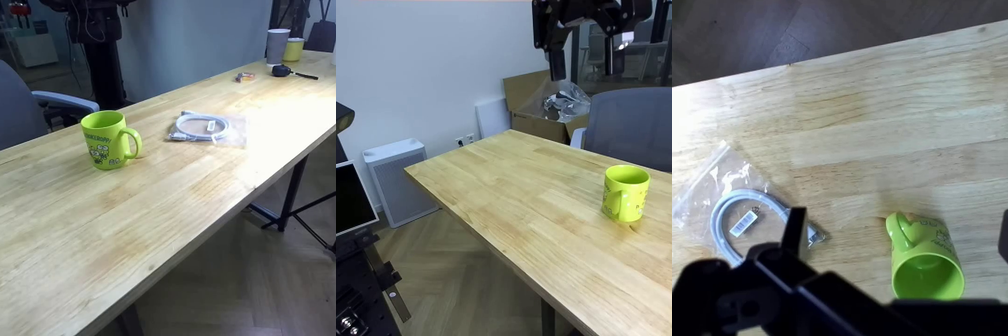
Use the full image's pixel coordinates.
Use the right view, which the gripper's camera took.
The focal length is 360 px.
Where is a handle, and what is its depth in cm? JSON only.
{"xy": [899, 232], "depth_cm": 43.4}
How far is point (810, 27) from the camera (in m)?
1.286
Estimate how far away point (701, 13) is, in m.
1.327
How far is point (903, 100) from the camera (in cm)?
45.4
